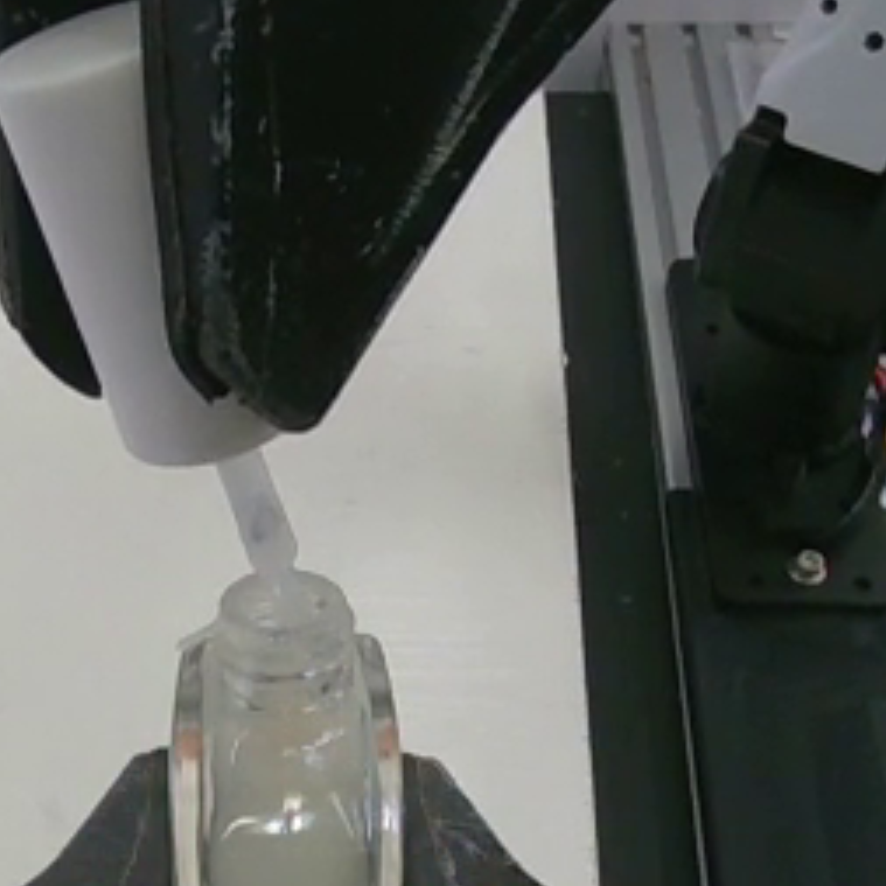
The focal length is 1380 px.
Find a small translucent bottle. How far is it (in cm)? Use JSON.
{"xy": [281, 747], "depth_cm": 12.0}
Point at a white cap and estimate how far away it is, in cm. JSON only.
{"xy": [64, 85], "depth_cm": 9.0}
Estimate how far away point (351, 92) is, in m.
0.090
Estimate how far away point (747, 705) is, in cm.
49.0
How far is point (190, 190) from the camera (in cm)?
8.9
